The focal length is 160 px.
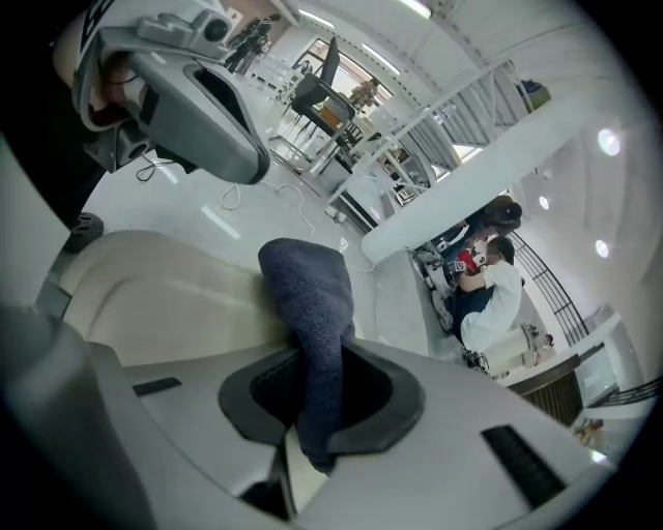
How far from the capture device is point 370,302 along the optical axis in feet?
3.24

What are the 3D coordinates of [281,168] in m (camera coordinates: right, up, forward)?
(-0.375, 0.702, 1.055)

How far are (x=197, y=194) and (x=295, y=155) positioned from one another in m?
1.17

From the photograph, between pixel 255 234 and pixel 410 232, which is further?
pixel 410 232

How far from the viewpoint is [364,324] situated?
2.769ft

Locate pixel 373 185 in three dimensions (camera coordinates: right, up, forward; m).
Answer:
(0.647, 1.138, 2.194)

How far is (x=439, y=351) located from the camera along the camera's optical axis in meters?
0.66

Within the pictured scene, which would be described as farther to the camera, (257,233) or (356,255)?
(356,255)

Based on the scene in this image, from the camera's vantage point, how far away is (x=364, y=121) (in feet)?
6.82

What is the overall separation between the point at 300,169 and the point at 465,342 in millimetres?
1687

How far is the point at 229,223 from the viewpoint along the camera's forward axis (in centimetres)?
56.2

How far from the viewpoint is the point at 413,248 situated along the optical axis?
1.15 meters

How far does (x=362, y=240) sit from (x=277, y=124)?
1822 mm

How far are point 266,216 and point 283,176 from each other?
48.5 cm

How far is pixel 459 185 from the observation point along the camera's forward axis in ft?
2.61

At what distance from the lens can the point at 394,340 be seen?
718mm

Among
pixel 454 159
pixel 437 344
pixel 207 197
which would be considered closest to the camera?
pixel 207 197

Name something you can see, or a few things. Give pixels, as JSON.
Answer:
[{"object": "cloth", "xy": [310, 310]}, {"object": "bin lid", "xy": [155, 286]}]
